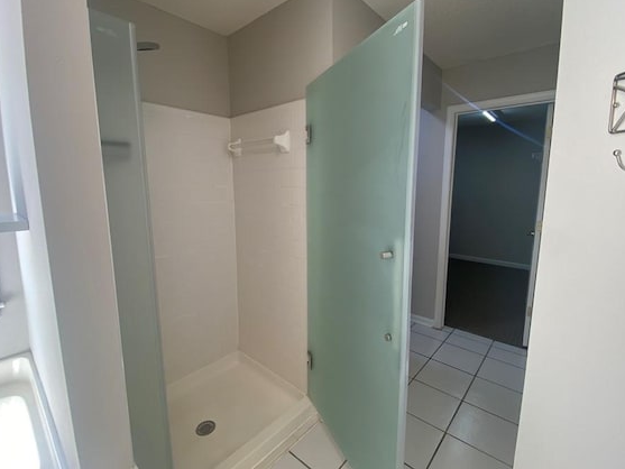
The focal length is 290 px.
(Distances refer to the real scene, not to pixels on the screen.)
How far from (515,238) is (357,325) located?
200 inches

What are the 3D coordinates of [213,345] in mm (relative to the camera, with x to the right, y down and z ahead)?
(-775, 865, 2319)

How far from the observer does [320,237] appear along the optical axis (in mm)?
1646

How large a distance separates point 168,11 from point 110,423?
7.07 ft

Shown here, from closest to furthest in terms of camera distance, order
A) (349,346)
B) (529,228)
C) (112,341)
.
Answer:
(112,341) → (349,346) → (529,228)

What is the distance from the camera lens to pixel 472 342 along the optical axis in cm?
263

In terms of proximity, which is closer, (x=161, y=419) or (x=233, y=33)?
(x=161, y=419)

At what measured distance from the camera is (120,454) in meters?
0.67

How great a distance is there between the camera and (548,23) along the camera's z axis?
179 centimetres

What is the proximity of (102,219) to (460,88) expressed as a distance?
2.91m

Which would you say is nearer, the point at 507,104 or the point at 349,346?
the point at 349,346

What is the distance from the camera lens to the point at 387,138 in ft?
3.52

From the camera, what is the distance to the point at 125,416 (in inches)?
26.4

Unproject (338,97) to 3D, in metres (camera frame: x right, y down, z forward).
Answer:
(0.12, -0.65, 1.35)

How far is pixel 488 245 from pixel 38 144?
20.5 feet

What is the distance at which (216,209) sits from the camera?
221 centimetres

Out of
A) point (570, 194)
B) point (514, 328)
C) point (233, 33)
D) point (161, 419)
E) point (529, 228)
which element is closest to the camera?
point (570, 194)

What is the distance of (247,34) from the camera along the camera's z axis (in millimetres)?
1948

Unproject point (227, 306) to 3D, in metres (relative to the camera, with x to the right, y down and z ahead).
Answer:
(-0.69, 0.58, 2.37)

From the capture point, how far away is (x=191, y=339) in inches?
85.5

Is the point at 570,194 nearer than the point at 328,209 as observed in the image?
Yes

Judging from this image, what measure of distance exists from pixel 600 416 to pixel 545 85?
88.3 inches

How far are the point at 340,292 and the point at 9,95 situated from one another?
136 cm
